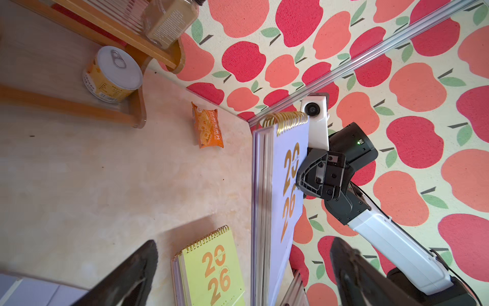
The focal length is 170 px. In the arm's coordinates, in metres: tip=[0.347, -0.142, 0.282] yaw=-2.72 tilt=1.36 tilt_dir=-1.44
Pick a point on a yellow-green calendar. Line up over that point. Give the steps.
Yellow-green calendar: pixel (206, 270)
Where the gripper would land: (67, 285)
Error right in the image ≈ 0.185 m
Error up in the image ≈ 0.034 m
Image right, in the arm's axes = (cos(yaw), sin(yaw)) = (cos(-2.72), sin(-2.72)) = (-0.912, -0.409)
Image up, in the arm's axes = (-sin(yaw), cos(yaw)) = (0.409, -0.912)
Move = error right * image right + error up * image up = 0.185 * (-0.912, -0.409) + 0.034 * (0.409, -0.912) = (-0.155, -0.107) m
Target = tip + move = (0.347, -0.142) + (-0.155, -0.107) = (0.192, -0.249) m
Distance to move = sqrt((-0.155)^2 + (-0.107)^2) = 0.188 m
Lined up before the move (within 0.02 m)? 0.188 >= 0.02, so no
